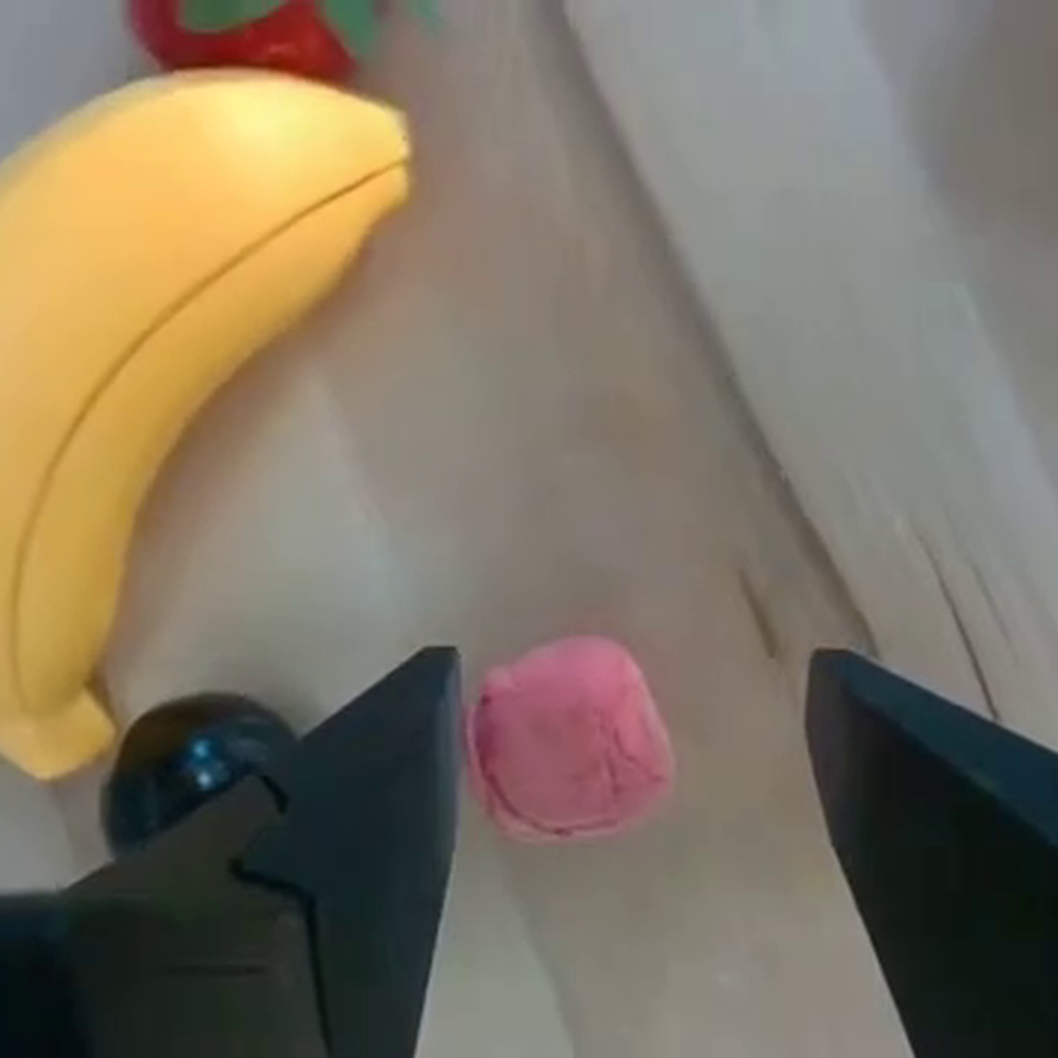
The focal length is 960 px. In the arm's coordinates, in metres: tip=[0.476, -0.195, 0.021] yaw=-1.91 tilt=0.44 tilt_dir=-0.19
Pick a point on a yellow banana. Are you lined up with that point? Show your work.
Yellow banana: at (166, 230)
Where the gripper would land: (658, 674)
Offset right in the image ≈ -0.055 m
Offset up in the image ≈ 0.051 m
Image right, in the arm's axes = (cos(yaw), sin(yaw)) = (cos(-1.91), sin(-1.91)) = (-0.333, -0.943)
Image up, in the arm's axes = (-sin(yaw), cos(yaw)) = (0.943, -0.333)
Move = offset right * image right + offset up * image up = -0.055 * (-0.333, -0.943) + 0.051 * (0.943, -0.333) = (0.066, 0.035) m
Target = tip + move = (0.476, -0.195) + (0.066, 0.035) = (0.542, -0.160) m
Length of the move = sqrt(0.066^2 + 0.035^2) = 0.075 m
Lined up (within 0.02 m)? 0.075 >= 0.02, so no
